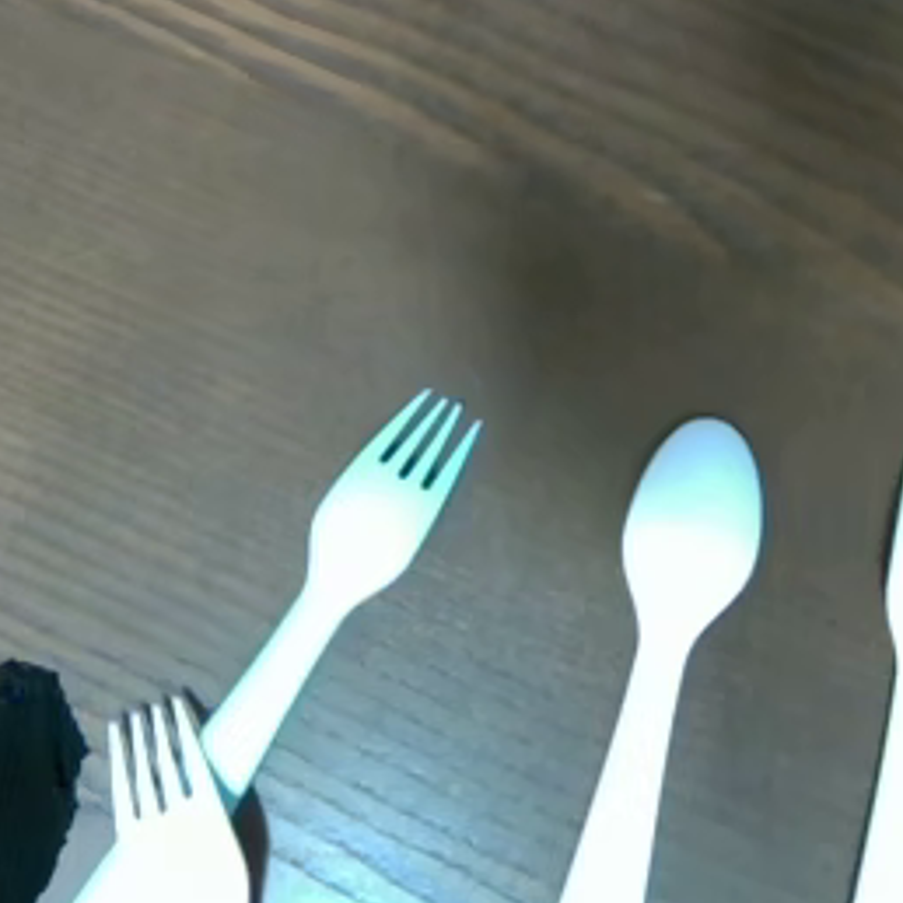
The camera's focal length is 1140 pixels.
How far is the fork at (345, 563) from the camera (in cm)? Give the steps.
Real size: about 10.4 cm
Edge pixels: (211, 765), (452, 404)
Apparent size = sqrt((452 - 211)^2 + (765 - 404)^2) = 434 px
Depth = focal length * real size / apparent size = 1140 * 10.4 / 434 = 27.3 cm
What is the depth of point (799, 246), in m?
0.308
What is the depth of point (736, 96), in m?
0.317
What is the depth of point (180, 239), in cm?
30.0
